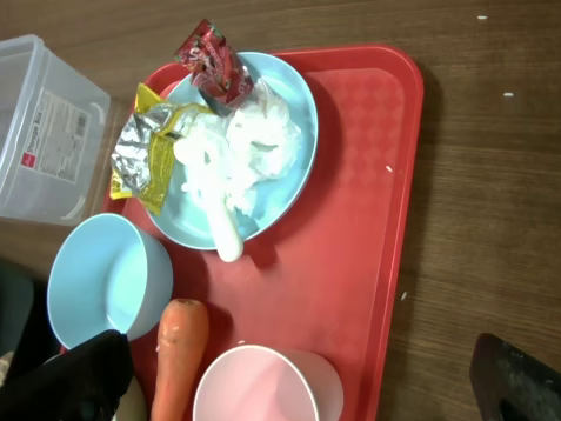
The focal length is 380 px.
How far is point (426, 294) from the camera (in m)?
0.262
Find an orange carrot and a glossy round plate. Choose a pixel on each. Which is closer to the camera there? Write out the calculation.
Orange carrot: at (185, 321), depth ≈ 28.9 cm
Glossy round plate: at (181, 219), depth ≈ 35.5 cm
Comparison: 28.9 < 35.5
Answer: orange carrot
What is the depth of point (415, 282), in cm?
26.7
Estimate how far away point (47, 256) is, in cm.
42.7
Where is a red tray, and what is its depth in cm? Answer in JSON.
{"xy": [302, 295], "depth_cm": 29.5}
